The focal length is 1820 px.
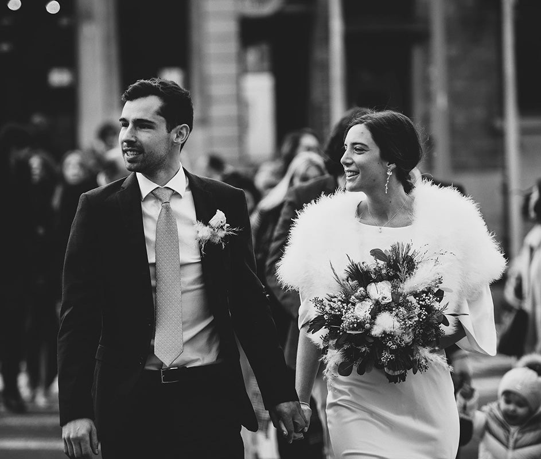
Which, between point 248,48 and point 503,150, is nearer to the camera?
point 503,150

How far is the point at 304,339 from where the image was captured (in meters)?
8.39

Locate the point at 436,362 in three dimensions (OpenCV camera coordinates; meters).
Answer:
(0.72, 0.58, 7.88)

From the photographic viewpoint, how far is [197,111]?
3538cm

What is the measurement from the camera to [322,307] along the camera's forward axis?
7849mm

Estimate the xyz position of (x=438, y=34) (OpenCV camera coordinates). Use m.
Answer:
(3.05, -3.55, 33.15)

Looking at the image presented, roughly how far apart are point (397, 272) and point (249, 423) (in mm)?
927

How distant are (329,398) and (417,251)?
802 mm

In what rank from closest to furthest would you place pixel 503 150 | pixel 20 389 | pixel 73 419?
pixel 73 419, pixel 20 389, pixel 503 150

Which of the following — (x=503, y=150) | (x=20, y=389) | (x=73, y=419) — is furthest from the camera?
(x=503, y=150)

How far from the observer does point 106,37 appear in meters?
35.2

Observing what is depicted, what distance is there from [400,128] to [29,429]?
27.1ft

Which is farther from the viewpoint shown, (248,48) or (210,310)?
(248,48)

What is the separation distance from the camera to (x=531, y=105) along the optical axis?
108 feet

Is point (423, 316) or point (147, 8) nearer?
point (423, 316)

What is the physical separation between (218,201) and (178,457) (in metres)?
1.23

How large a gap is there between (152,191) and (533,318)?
22.4 feet

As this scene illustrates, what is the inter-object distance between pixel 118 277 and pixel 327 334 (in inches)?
37.4

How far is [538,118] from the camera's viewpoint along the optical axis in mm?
32923

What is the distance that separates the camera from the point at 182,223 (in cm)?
788

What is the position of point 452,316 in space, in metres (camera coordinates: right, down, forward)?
(0.80, 0.39, 8.02)

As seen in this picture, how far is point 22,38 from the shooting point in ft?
115

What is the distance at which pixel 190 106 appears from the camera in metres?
8.22
